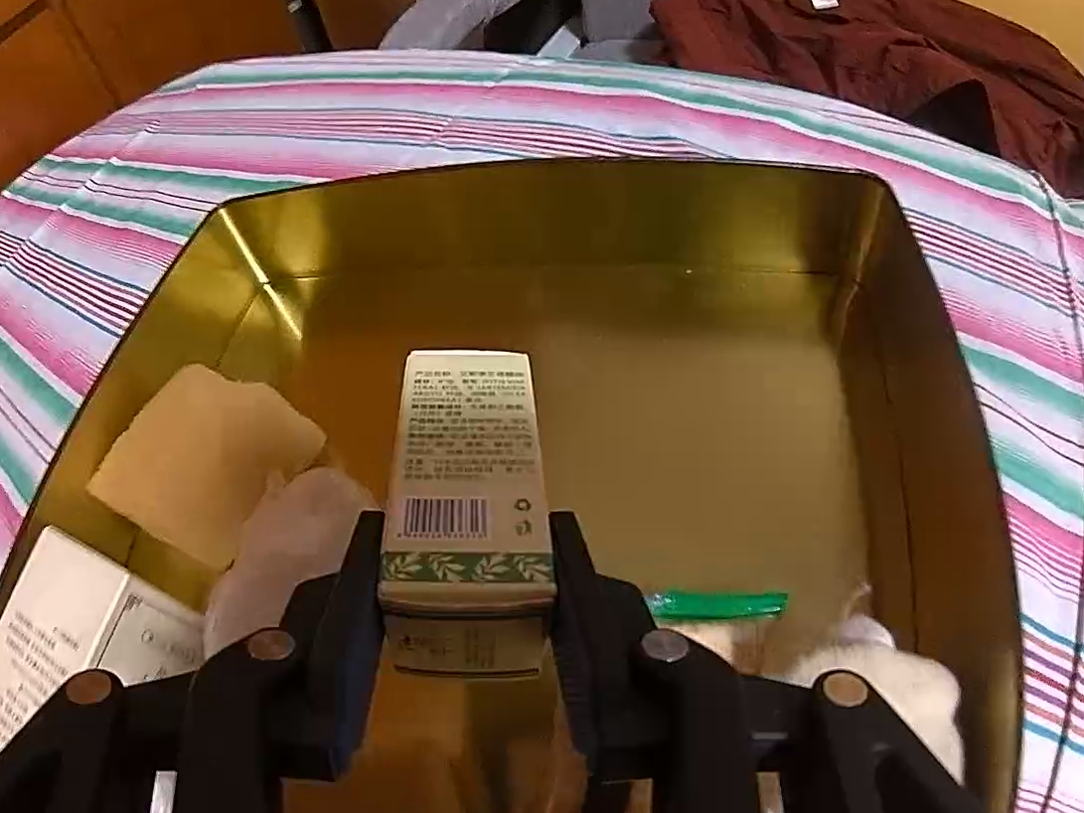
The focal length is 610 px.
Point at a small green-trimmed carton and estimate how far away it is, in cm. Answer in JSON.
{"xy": [467, 468], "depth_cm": 11.8}
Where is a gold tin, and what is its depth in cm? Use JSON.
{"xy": [945, 369], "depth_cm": 12.9}
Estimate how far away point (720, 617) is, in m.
0.134
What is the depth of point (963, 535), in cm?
11.0
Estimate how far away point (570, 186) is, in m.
0.216
